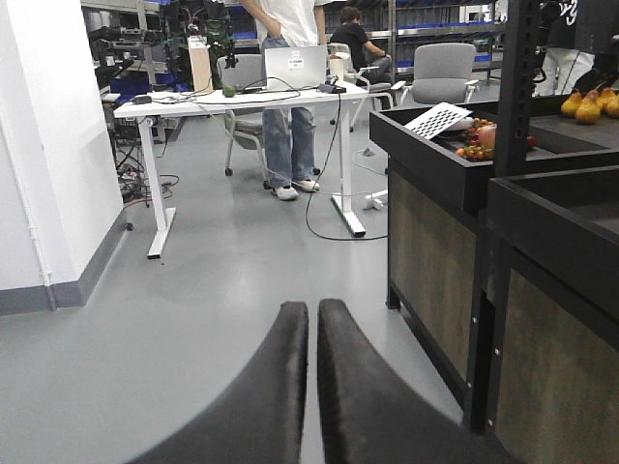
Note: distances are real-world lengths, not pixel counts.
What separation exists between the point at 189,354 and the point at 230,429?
1703 mm

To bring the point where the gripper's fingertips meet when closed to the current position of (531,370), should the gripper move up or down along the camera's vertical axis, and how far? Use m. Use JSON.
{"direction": "down", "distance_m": 0.266}

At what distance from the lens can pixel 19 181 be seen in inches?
71.07

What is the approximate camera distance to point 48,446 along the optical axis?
1315mm

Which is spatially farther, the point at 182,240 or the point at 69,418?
the point at 182,240

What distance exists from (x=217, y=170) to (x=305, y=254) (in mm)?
1814

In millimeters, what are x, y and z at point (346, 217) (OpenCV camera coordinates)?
(210, 1, 2685)

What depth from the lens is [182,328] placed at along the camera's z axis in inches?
71.36

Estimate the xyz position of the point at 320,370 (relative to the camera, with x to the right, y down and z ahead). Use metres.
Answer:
(0.002, 0.031, 0.095)

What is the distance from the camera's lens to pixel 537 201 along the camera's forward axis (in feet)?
2.633

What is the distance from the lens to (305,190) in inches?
129.24

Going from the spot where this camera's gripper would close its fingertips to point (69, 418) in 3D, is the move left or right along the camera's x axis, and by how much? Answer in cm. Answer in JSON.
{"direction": "left", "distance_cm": 70.4}

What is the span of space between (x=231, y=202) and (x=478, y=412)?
87.91 inches

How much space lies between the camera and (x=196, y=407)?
1.418m

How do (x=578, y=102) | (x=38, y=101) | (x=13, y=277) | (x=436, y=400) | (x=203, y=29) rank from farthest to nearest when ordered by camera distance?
(x=203, y=29)
(x=13, y=277)
(x=38, y=101)
(x=578, y=102)
(x=436, y=400)

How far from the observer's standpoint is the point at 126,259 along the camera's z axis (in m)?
2.432

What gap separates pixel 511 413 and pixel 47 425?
125.1cm

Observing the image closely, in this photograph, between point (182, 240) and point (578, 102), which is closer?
point (578, 102)

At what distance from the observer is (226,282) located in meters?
2.127

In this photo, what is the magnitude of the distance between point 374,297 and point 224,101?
3.887 ft

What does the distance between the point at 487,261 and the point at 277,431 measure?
1.065 meters

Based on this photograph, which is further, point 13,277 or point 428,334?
point 13,277

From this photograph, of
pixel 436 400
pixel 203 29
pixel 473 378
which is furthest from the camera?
pixel 203 29

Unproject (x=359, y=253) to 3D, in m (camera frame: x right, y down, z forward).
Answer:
(0.245, 0.181, 2.337)

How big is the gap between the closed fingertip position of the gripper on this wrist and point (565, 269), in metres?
0.741

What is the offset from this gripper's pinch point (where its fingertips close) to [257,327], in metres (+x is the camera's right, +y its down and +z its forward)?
(-0.193, 0.383, 1.665)

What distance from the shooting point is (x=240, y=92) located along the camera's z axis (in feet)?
8.363
